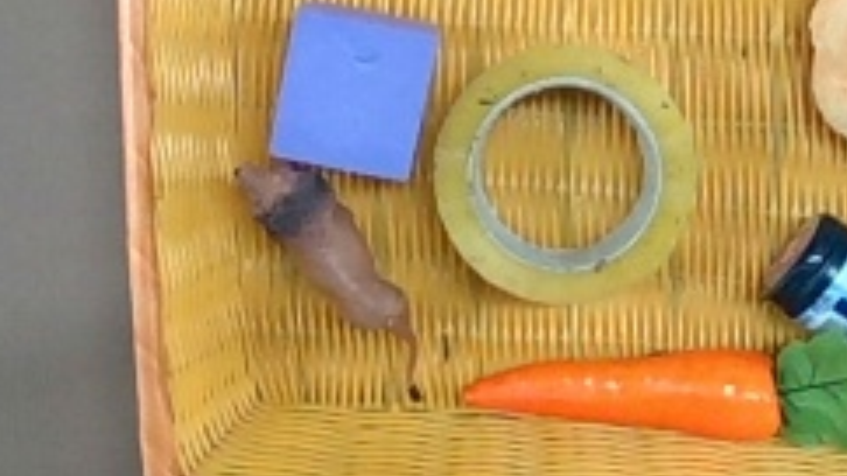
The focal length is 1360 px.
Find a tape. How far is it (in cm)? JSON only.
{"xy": [460, 180], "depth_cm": 57.3}
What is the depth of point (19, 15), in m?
0.615
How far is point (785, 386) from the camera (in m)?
0.603
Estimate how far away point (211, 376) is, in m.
0.600
